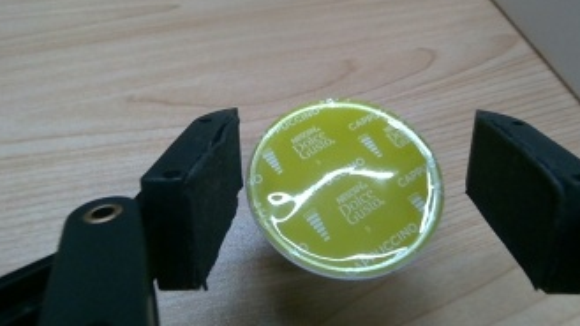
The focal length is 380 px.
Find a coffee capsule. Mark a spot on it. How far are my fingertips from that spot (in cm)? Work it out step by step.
Where the fingertips would meet: at (350, 140), depth ≈ 11.4 cm
Coffee capsule: at (344, 189), depth ≈ 8.8 cm
Ahead = object depth - fingertip depth = 8.8 - 11.4 = -2.6 cm
Right of the fingertips ≈ -0.3 cm
Down from the fingertips ≈ 1.0 cm
Distance = √(ahead² + right² + down²) = √((-2.6)² + (-0.3)² + 1.0²) = 2.8 cm
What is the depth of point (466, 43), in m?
0.195
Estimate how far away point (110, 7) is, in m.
0.189
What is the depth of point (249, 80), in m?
0.167
